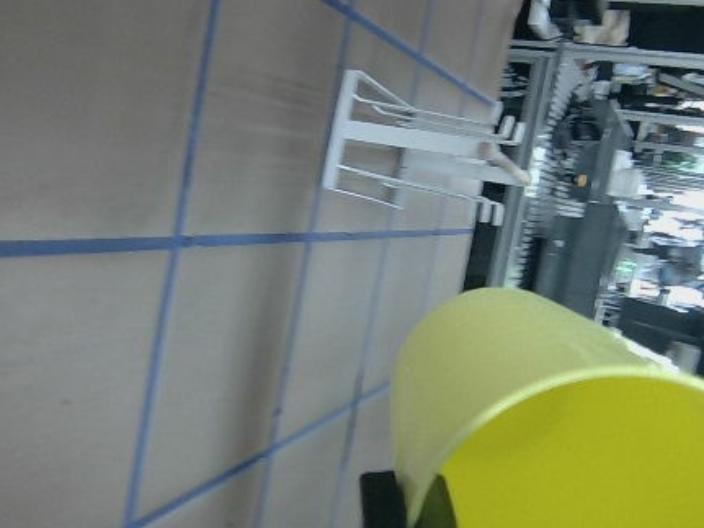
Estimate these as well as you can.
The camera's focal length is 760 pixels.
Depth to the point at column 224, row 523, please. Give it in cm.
77.0 cm

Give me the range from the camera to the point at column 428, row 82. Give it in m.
1.067 m

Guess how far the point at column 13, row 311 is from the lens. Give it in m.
0.457 m

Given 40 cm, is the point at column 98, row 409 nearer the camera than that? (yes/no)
no

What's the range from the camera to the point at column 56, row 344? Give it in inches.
19.6 in

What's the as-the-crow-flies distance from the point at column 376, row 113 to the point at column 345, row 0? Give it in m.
0.168 m

